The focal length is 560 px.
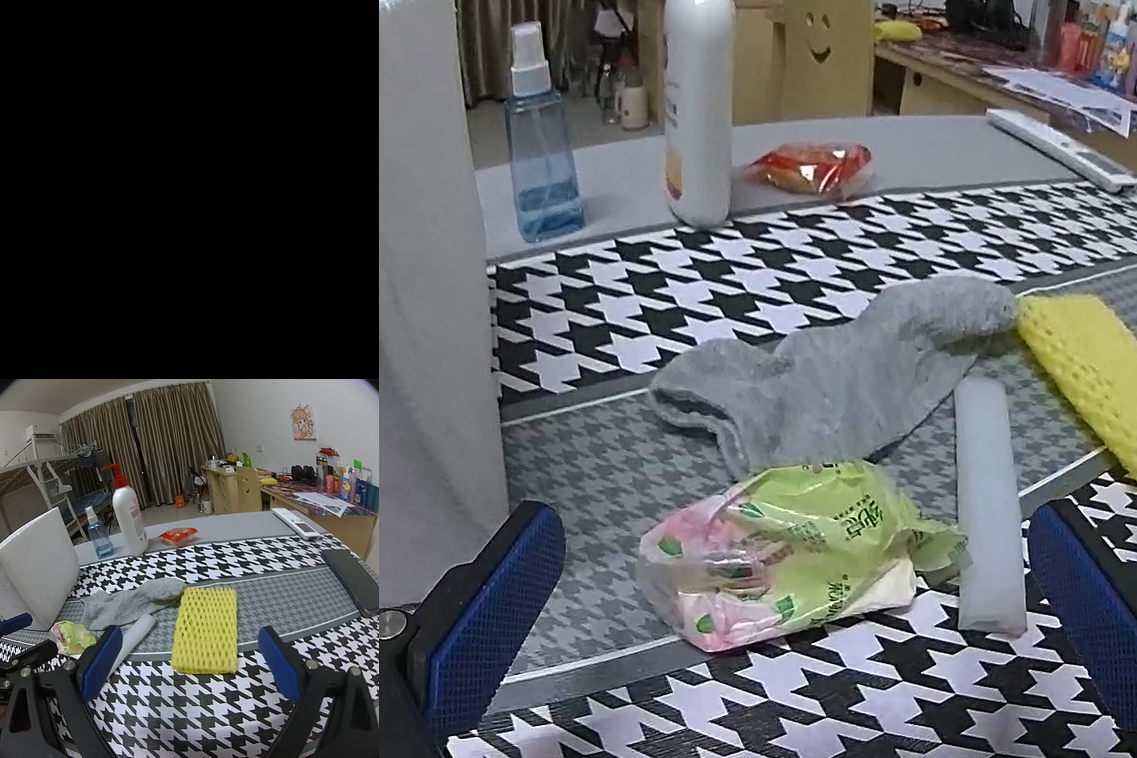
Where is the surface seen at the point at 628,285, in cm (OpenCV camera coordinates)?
(-6.7, -4.8, 28.2)

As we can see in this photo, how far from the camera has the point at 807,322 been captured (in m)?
0.27

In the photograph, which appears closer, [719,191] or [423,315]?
[423,315]

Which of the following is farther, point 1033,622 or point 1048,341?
point 1048,341

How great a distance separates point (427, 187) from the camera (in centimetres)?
13.6

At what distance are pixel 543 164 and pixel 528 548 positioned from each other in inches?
10.30

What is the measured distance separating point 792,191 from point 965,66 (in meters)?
0.66

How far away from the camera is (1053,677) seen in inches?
5.53

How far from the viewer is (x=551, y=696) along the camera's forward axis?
137 mm

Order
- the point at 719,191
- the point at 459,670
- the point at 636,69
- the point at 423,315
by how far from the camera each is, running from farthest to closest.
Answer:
1. the point at 636,69
2. the point at 719,191
3. the point at 423,315
4. the point at 459,670

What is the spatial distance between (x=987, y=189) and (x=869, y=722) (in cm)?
38.9

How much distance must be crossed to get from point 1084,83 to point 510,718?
121.0cm

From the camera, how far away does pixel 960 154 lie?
0.45 meters

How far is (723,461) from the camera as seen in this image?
20.4 cm

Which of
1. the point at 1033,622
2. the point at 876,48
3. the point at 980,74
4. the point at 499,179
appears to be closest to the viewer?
the point at 1033,622

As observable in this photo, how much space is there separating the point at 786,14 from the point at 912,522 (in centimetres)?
129.8

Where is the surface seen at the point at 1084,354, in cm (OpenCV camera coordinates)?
(14.8, -0.9, 22.6)

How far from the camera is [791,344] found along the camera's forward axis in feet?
0.79

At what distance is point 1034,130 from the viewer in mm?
485

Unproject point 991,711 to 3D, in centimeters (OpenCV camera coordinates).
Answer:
(6.7, 10.0, 13.5)

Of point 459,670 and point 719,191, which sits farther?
point 719,191

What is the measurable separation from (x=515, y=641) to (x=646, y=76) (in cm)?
289.0

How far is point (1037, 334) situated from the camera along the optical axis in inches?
9.32
